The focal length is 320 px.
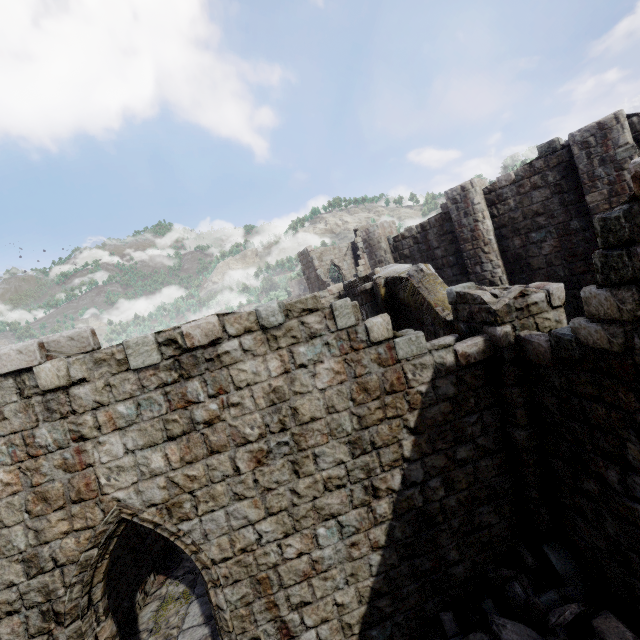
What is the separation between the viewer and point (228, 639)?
5.11 m

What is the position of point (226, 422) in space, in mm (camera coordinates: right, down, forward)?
(-1467, 1608, 5020)

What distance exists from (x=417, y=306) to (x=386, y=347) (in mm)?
3515

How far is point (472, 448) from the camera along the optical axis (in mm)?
5672

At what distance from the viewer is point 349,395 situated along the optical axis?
529cm

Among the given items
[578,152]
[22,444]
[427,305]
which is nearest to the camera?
[22,444]

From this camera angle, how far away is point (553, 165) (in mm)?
10977

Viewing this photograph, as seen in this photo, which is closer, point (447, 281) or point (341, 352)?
point (341, 352)

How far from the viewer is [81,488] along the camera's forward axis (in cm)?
470

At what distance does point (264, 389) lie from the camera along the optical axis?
5.12 meters

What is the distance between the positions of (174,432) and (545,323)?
6.29m

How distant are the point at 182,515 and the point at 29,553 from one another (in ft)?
6.87

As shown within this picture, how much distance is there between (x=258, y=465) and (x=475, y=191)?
12672 mm

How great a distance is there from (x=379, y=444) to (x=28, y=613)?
18.6 feet

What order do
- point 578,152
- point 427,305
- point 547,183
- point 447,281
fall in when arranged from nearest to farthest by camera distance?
1. point 427,305
2. point 578,152
3. point 547,183
4. point 447,281

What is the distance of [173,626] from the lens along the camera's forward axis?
295 inches

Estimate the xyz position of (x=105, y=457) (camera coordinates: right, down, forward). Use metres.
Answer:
(-3.19, 2.04, 4.76)

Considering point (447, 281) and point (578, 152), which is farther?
point (447, 281)

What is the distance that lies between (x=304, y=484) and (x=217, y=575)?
1.93m

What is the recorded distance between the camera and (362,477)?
5.38m

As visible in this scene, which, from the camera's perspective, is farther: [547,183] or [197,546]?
[547,183]

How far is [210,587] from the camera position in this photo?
16.6 ft

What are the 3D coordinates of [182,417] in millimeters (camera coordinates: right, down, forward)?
(-2120, 1503, 4934)
